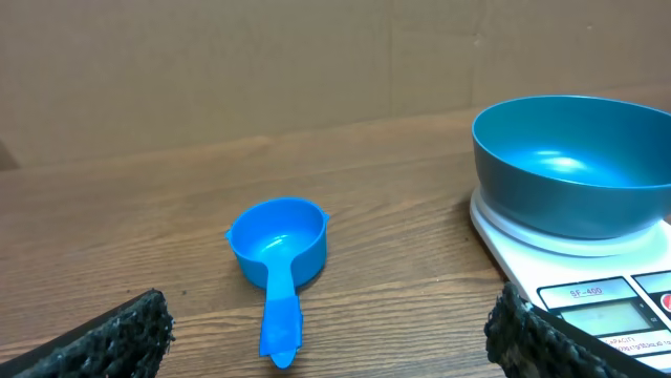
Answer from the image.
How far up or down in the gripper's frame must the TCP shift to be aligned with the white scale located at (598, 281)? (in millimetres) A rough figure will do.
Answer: 102 millimetres down
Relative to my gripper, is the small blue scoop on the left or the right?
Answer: left
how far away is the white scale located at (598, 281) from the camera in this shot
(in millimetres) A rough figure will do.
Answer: 254 millimetres
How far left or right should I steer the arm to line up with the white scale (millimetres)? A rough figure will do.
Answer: 197 millimetres right
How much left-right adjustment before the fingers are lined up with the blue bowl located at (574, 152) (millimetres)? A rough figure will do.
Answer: 243 millimetres right
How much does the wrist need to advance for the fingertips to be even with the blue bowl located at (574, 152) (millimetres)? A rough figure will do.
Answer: 257 millimetres
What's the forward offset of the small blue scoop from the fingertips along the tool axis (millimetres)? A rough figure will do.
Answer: 221 millimetres
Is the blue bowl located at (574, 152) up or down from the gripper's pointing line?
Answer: down
